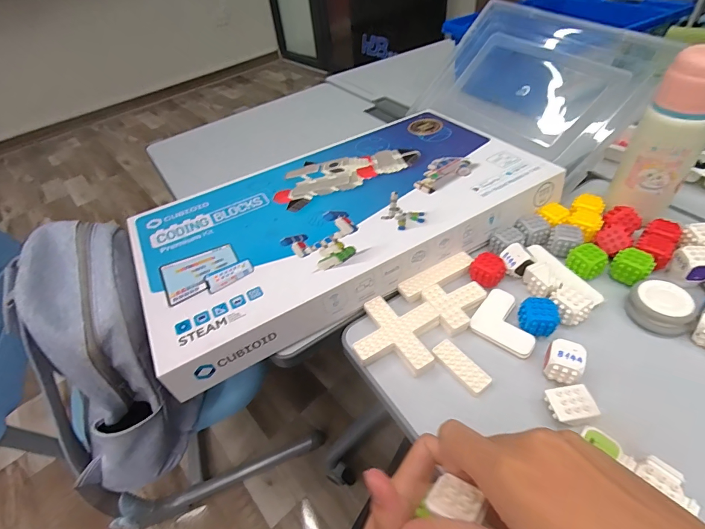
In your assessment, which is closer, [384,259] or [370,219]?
[384,259]

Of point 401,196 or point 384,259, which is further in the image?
point 401,196

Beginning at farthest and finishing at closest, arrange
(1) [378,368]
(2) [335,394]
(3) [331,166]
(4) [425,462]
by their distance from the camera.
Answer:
(2) [335,394]
(3) [331,166]
(1) [378,368]
(4) [425,462]

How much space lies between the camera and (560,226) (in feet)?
1.589

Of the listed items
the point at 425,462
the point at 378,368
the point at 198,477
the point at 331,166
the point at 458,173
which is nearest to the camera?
the point at 425,462

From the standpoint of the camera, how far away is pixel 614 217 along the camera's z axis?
48.6 centimetres

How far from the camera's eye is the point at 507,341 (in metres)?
0.401

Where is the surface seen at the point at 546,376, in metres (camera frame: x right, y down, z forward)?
(0.193, 0.111, 0.372)

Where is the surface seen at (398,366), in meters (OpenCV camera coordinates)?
(0.050, 0.110, 0.404)

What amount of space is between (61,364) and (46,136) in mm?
2356

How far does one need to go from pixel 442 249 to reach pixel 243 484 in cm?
77.1

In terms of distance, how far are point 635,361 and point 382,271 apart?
277mm

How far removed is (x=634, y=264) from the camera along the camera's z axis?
429 mm

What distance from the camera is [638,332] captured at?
40.3 centimetres

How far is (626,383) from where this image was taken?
0.378 metres

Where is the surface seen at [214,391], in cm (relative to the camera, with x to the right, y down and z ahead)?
(-25.2, 23.1, 68.0)

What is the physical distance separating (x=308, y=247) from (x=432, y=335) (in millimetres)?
182

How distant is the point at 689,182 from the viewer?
1.856 feet

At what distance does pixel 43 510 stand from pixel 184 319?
35.02 inches

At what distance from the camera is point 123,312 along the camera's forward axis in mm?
442

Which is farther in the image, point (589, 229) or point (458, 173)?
point (458, 173)

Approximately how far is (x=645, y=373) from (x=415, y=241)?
0.887 feet

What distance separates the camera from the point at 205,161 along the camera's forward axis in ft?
2.885
